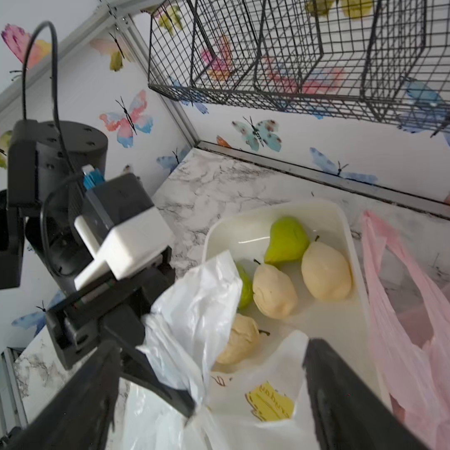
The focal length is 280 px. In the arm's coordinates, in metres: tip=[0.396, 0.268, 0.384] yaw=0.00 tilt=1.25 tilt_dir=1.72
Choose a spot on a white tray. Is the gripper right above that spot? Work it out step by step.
White tray: pixel (280, 208)
Where the gripper would land: (333, 448)
Offset right in the image ~ 0.006 m (measured parallel to the ground, though from here the point appears left of the landing spot)
Offset up in the image ~ 0.303 m
Image right, in the arm's axes = (cos(yaw), sin(yaw)) = (cos(0.00), sin(0.00)) = (1.000, 0.000)
Image up, in the arm's axes = (-sin(yaw), cos(yaw)) = (0.000, 1.000)
Move = offset right * image right + offset up * image up = 0.006 * (1.000, 0.000) + 0.303 * (0.000, 1.000) = (0.006, 0.303) m
New position = tip + move = (0.396, 0.268) + (0.006, 0.303) = (0.402, 0.571) m
Distance to move = sqrt(0.006**2 + 0.303**2) = 0.303 m
Lined up (within 0.02 m)? 0.303 >= 0.02, so no
